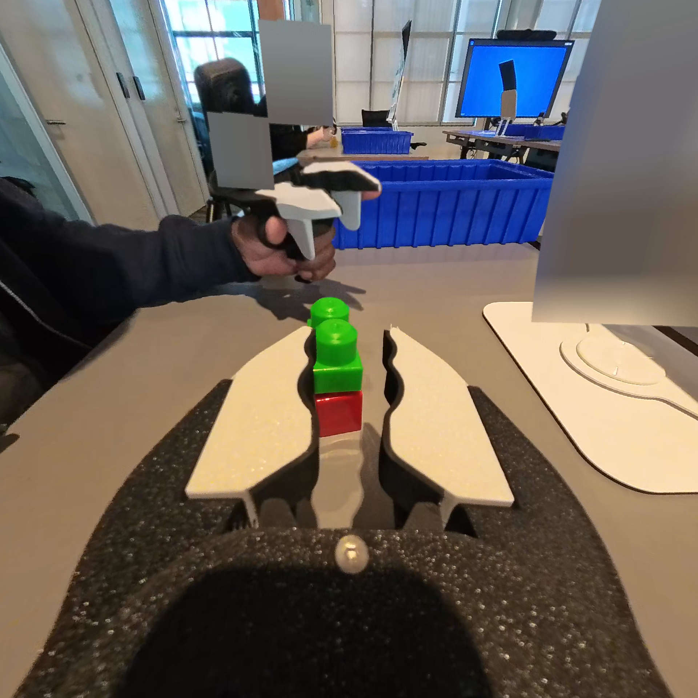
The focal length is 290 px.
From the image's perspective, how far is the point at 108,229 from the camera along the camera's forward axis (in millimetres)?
335

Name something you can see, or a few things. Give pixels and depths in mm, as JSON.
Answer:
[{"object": "grey table", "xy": [151, 377], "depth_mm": 258}, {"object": "blue bin", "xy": [434, 204], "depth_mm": 470}, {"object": "green two-stud block", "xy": [336, 362], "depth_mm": 174}, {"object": "red block", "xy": [338, 413], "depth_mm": 197}]

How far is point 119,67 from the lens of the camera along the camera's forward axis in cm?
235.8

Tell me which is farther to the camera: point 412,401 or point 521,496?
point 412,401

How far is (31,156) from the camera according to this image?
6.096ft

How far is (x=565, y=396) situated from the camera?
236 mm

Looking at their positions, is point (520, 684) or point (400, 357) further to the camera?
point (400, 357)

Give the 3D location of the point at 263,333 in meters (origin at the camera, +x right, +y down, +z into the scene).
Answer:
(-0.090, -0.016, 0.311)

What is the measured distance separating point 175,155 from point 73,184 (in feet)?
5.72

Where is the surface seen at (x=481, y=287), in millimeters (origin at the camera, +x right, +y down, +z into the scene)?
(178, -82, 393)

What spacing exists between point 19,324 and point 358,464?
1.056 feet

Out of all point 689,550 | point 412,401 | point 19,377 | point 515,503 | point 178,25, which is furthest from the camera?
point 178,25

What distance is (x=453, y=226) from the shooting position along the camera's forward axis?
49.3 cm

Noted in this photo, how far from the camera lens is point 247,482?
0.211 feet

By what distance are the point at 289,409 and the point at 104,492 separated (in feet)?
0.58

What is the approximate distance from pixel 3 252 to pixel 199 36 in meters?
6.40

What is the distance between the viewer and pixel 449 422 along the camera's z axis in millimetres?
82

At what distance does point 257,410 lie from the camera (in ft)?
0.27
